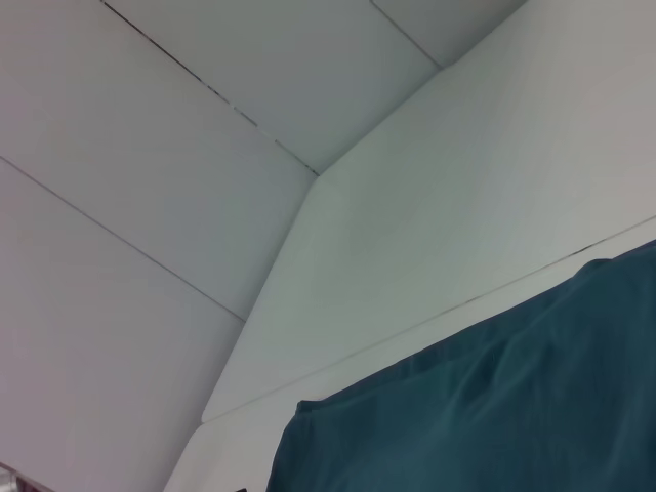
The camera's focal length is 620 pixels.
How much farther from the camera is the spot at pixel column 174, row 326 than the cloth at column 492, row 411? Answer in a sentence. My estimate is 605 mm.
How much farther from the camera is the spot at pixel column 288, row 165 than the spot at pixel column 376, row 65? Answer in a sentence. My estimate is 221 mm.
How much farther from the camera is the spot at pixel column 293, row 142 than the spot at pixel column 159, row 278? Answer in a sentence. My estimate is 286 mm.
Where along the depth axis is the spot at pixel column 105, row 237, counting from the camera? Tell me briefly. Roughly 1026 mm from the viewpoint.
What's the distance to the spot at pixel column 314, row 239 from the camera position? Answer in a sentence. The depth is 1073 mm.
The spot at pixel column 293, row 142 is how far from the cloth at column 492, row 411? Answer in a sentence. It's about 988 mm.
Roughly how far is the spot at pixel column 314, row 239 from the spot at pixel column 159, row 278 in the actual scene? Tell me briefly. Somewhere around 269 mm.
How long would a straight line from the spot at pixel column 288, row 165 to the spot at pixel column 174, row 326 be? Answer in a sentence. I'd say 464 mm.
